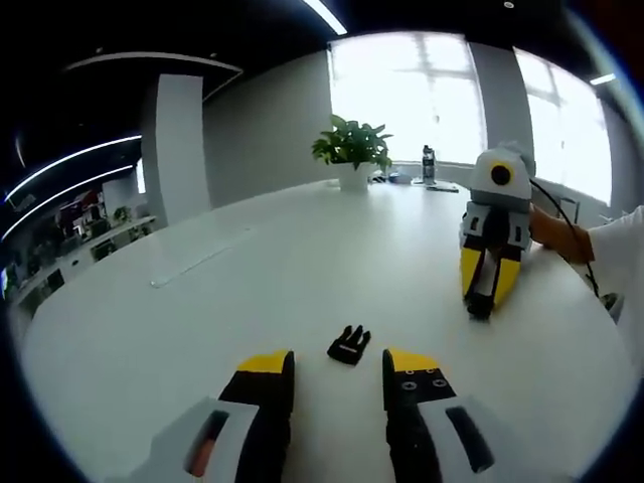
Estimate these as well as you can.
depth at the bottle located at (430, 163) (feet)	4
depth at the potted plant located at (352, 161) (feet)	3
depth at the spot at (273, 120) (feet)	8
